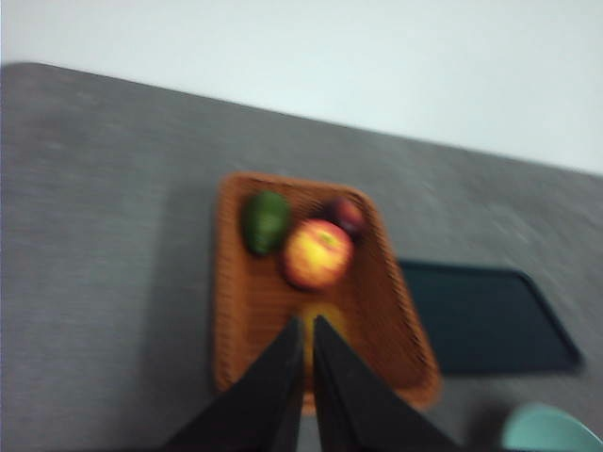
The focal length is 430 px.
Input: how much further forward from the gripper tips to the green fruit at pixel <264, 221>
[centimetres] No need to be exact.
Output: 33 cm forward.
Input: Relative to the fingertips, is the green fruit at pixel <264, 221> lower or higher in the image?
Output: In the image, the green fruit at pixel <264, 221> appears higher than the fingertips.
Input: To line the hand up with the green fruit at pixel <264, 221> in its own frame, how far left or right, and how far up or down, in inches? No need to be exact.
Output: It's 2 in left and 3 in down.
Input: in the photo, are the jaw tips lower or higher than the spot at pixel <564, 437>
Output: In the photo, the jaw tips appear higher than the spot at pixel <564, 437>.
